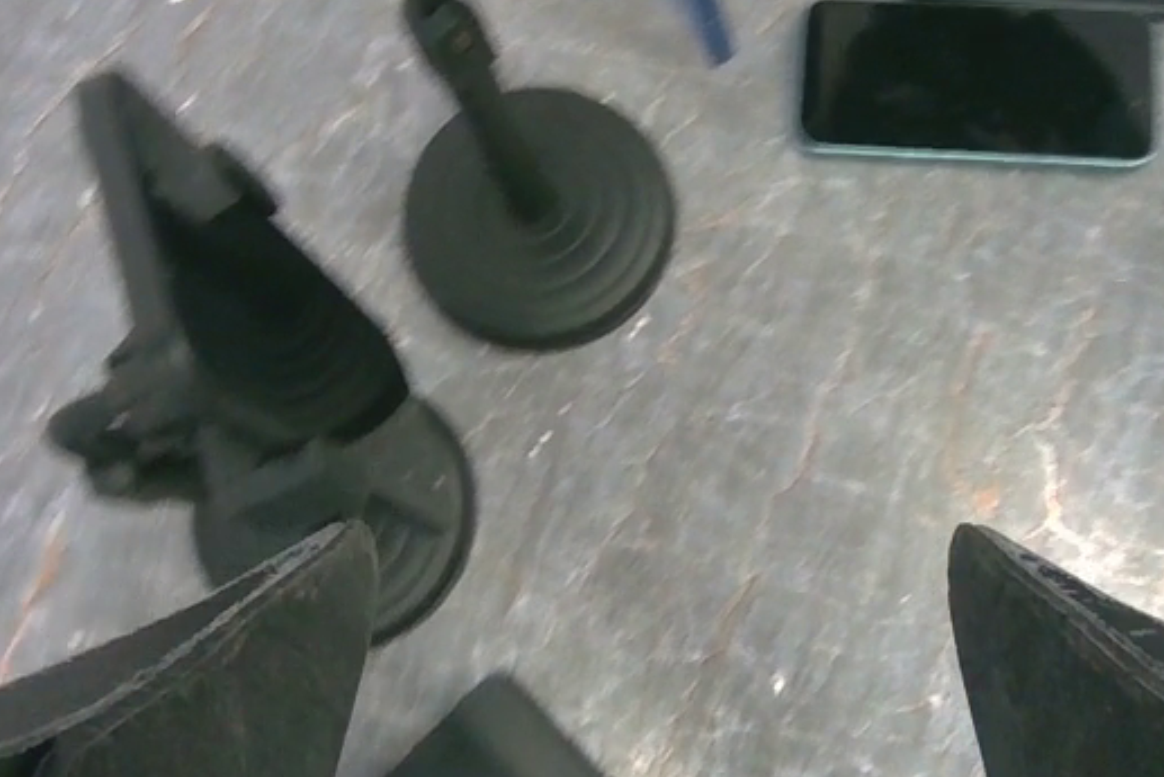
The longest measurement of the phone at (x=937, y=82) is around 0.142 m.
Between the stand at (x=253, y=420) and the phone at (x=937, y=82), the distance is 0.324 m.
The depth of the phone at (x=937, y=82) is 0.402 m.
